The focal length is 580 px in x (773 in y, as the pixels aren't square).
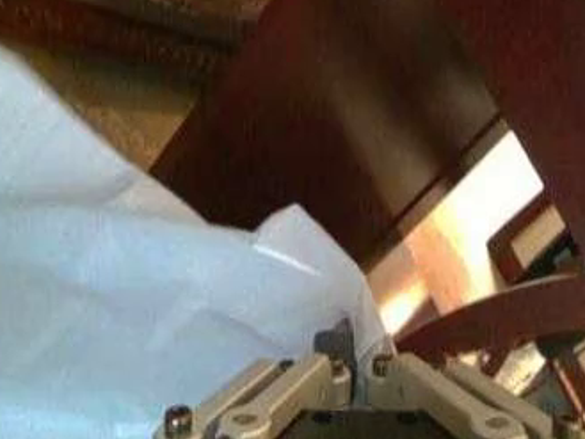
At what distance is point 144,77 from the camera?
52.43 inches

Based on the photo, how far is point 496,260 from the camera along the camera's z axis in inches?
111.58

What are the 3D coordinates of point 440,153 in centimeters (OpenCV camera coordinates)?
(36.2, -12.3, 139.9)

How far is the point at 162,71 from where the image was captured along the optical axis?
136.0 cm

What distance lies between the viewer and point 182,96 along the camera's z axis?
4.616 feet

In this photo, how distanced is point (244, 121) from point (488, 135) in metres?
1.008

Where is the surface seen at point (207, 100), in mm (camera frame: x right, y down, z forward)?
(-111, -119, 762)

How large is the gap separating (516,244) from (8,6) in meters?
2.436

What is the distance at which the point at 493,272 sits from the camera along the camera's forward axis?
282.7cm

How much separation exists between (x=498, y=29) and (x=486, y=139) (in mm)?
1107

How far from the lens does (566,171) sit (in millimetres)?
520

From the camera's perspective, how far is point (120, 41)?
117.3 centimetres

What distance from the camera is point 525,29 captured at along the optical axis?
0.539m

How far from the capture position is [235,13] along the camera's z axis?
43.88 inches

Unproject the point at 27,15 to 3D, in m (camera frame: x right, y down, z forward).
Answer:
(-0.442, -0.258, 0.970)
